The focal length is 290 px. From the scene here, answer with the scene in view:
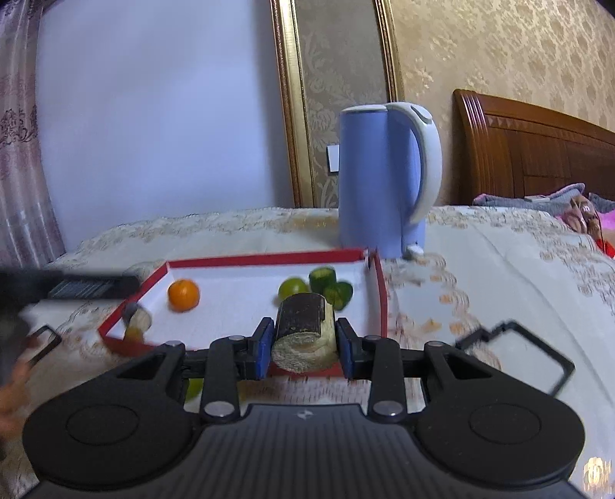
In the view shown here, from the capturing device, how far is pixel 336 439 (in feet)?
0.154

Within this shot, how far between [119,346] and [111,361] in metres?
0.028

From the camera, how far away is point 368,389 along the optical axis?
0.716 feet

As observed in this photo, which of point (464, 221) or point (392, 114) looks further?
point (464, 221)

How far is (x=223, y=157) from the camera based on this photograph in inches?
39.50

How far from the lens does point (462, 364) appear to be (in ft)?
0.243

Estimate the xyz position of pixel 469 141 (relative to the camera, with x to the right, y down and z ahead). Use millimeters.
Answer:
(597, -414, 856)

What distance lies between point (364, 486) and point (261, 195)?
1.074 metres

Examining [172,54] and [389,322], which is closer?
[389,322]

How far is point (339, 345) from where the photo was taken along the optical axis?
117 mm

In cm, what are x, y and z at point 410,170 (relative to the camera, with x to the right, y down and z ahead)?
(15.1, -12.2, 37.7)

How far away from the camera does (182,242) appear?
23.51 inches

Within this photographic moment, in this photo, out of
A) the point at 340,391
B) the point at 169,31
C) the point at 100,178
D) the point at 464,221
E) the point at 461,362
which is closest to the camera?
the point at 461,362

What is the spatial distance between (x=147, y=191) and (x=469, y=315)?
46.36 inches

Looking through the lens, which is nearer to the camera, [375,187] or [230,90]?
[375,187]

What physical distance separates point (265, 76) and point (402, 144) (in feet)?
2.520

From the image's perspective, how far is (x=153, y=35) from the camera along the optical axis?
2.574 ft

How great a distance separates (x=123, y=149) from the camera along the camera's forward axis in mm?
970

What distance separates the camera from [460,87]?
0.846 meters

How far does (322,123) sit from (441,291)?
73.8cm

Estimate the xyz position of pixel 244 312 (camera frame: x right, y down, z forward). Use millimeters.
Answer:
(-72, 68, 337)

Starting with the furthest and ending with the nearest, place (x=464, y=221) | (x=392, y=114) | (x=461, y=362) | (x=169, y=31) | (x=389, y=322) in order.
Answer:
1. (x=169, y=31)
2. (x=464, y=221)
3. (x=392, y=114)
4. (x=389, y=322)
5. (x=461, y=362)

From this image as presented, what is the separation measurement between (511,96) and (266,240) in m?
1.187
